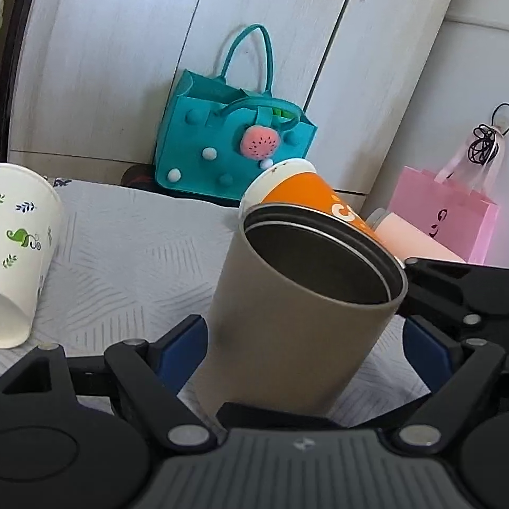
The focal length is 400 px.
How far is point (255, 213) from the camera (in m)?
0.171
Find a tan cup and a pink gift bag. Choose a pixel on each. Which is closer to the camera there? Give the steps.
Tan cup: at (307, 295), depth ≈ 13.2 cm
Pink gift bag: at (453, 209), depth ≈ 91.6 cm
Depths: 13.2 < 91.6
Answer: tan cup
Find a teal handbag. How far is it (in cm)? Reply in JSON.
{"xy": [210, 152], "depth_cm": 72.2}
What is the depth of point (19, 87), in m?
0.623
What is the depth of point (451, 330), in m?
0.169
